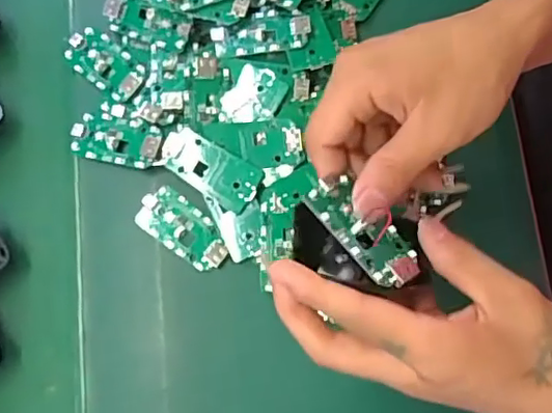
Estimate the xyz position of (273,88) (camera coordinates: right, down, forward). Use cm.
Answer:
(-0.1, -7.7, 38.6)

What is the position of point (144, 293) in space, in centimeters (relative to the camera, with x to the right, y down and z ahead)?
(-8.1, 5.4, 37.9)

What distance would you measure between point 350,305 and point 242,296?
0.137 m

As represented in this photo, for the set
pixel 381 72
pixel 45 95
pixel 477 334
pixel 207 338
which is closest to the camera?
pixel 477 334

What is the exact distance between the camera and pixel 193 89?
39.4cm

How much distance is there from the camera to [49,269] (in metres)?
0.417

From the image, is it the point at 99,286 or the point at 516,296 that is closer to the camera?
the point at 516,296

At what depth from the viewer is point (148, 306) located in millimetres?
376

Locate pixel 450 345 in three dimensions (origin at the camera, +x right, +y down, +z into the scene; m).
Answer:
(0.074, 0.058, 0.241)

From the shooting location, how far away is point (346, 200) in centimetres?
28.8

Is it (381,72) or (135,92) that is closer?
(381,72)

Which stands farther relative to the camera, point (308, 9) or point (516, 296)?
point (308, 9)

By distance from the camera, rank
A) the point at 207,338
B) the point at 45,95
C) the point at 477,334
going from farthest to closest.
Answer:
1. the point at 45,95
2. the point at 207,338
3. the point at 477,334

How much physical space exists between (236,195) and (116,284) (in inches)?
3.65

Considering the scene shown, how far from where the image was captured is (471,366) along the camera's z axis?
0.240 m

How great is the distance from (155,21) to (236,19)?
5.7 centimetres

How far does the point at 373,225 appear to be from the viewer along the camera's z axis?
282mm

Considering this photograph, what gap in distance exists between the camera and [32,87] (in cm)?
43.4

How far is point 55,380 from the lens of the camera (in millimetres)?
391

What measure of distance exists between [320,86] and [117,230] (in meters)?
0.164

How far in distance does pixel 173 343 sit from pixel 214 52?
0.191 meters

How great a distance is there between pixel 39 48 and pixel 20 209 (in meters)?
0.116

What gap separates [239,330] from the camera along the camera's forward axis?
14.62 inches
